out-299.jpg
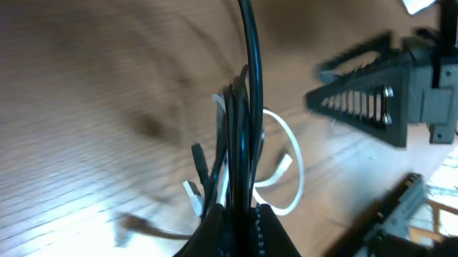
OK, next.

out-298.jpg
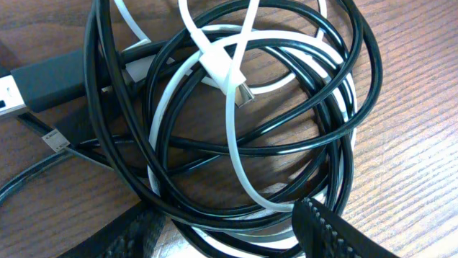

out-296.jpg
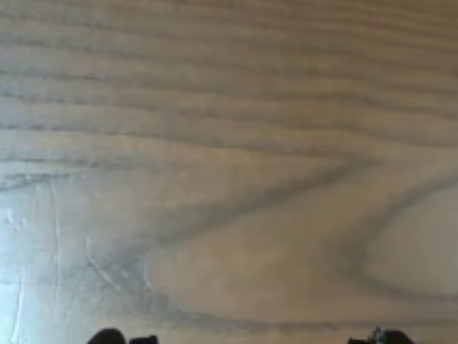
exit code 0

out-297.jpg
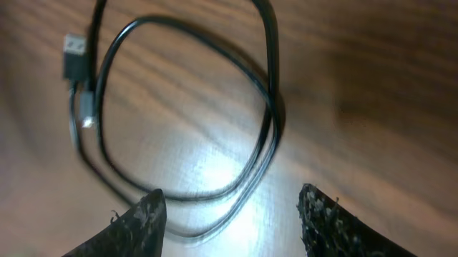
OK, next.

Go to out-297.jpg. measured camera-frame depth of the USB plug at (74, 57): 177 millimeters
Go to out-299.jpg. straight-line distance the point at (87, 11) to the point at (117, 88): 63 millimeters
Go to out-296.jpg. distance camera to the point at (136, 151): 221 millimeters
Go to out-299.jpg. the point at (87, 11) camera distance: 212 millimeters
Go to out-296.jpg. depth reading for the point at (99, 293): 237 millimeters
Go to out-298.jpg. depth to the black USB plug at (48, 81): 77 millimeters
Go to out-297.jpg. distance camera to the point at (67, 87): 188 millimeters
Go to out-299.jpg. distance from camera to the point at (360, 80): 173 millimeters
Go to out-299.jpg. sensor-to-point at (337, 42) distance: 383 millimeters
